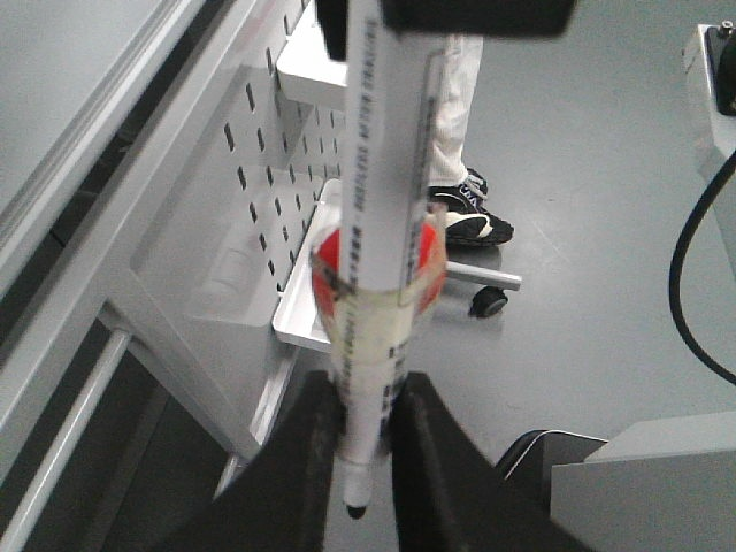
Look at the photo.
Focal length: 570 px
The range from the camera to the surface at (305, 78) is 17.3 in.
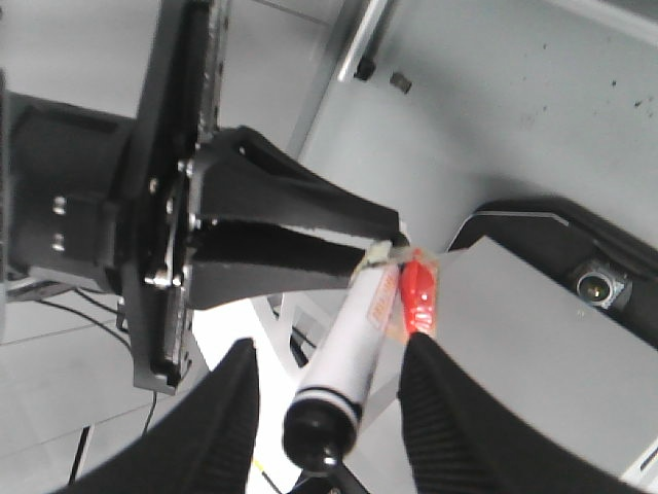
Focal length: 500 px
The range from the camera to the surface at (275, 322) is 21.2 in.
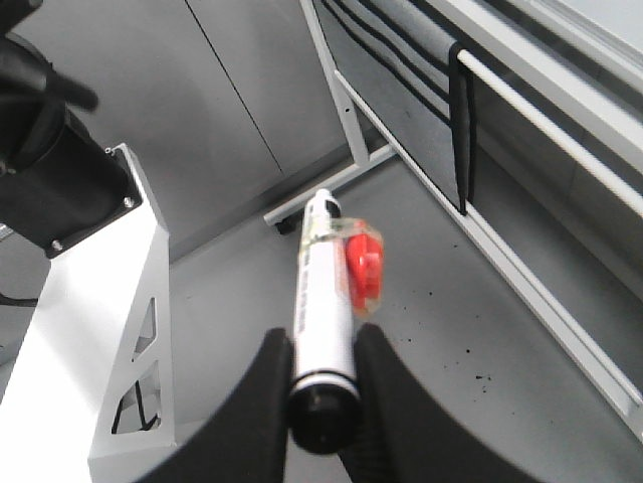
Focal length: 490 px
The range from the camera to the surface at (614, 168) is 13.8 in.
